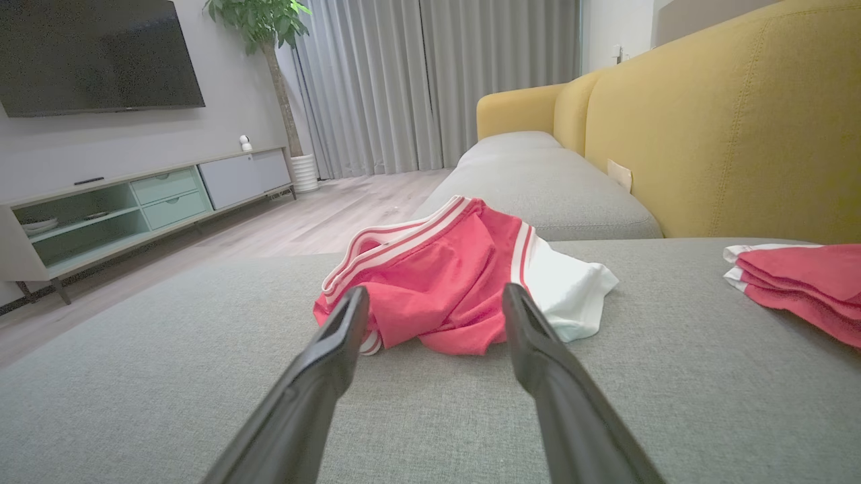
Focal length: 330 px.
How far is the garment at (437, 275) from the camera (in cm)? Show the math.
Actual size ≈ 26.9 cm
Opposite edges: (329, 275), (613, 275)
Apparent size = 613 − 329 = 284 px
Distance from the camera = focal length × actual size ÷ apparent size = 330 × 26.9 ÷ 284 = 31.3 cm
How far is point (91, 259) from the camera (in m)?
1.61
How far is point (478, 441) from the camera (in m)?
0.20
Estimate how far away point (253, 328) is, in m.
0.35
